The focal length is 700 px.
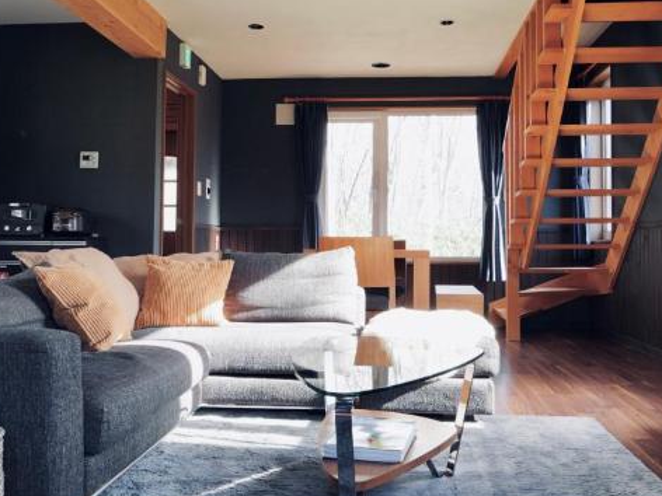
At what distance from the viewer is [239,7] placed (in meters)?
5.34

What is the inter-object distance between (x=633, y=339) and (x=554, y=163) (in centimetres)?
169

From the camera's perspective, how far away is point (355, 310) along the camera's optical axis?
3.83 metres

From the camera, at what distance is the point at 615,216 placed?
6024 millimetres

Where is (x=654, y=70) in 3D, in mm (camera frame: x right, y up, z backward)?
(2368, 1302, -5093)

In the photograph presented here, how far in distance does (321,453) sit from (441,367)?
1.48ft

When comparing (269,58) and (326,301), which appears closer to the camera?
(326,301)

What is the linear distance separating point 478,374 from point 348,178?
474cm

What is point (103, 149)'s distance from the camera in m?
5.57

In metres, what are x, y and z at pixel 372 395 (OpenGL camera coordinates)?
(0.12, -0.42, -2.02)

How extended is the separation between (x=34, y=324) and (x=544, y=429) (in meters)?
2.12

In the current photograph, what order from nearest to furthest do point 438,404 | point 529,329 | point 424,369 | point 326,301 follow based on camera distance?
point 424,369, point 438,404, point 326,301, point 529,329

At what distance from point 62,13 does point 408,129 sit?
3.73m

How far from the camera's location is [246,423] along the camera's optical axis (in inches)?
122

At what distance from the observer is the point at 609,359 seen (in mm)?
5042

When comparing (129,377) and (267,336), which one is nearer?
(129,377)

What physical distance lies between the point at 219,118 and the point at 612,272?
14.1ft

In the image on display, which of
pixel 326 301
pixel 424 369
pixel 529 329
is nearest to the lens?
pixel 424 369

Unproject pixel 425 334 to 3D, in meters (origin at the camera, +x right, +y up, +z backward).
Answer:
(0.44, -0.40, -3.27)

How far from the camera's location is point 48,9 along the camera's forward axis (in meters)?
5.32

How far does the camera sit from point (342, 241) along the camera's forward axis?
20.2ft

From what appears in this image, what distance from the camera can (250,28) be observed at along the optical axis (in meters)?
5.89

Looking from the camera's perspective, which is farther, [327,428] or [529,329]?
[529,329]
